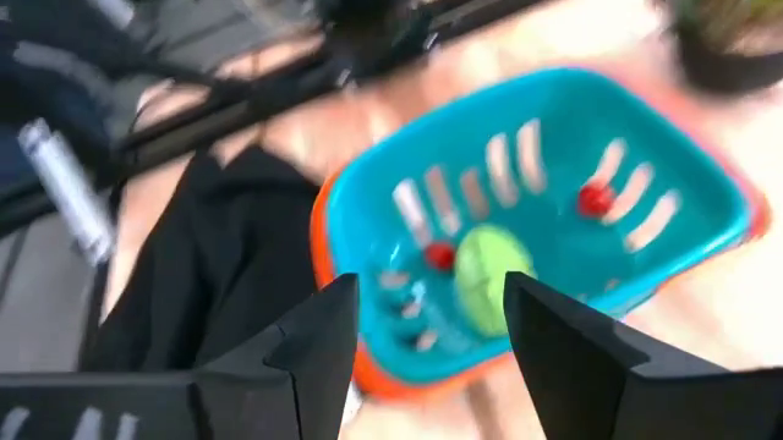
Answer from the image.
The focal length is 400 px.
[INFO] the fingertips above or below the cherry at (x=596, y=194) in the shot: Below
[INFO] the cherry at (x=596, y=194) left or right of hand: Right
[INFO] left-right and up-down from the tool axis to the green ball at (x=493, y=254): Right 5 cm / down 6 cm
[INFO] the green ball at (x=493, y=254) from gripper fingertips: 17 cm
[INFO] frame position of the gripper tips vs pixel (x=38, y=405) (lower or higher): Higher
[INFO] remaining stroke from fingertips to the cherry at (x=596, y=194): 19 cm
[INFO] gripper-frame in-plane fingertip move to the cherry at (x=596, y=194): Right 14 cm / down 3 cm
